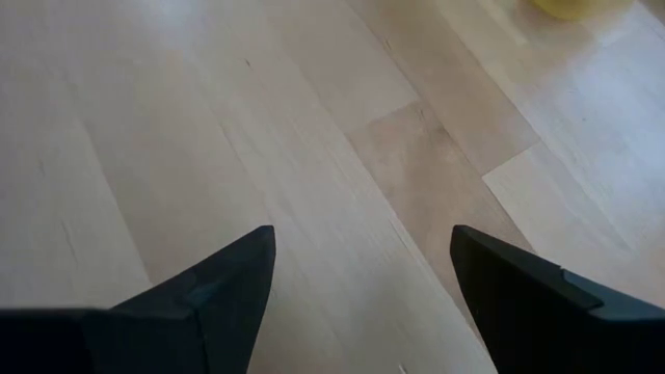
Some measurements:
the point at (446, 194) depth estimate: 6 inches
point-to-point distance the point at (446, 194)–the point at (245, 231): 3 inches
nearer to lens (the point at (170, 196) / the point at (444, 59)): The point at (170, 196)
further back: the point at (378, 115) or the point at (245, 231): The point at (378, 115)
distance between the point at (444, 59) and the point at (53, 187): 7 inches
distance camera to the point at (53, 187): 5 inches
the point at (144, 244) depth from viewpoint: 5 inches
point-to-point distance the point at (378, 115)–the point at (144, 244): 4 inches
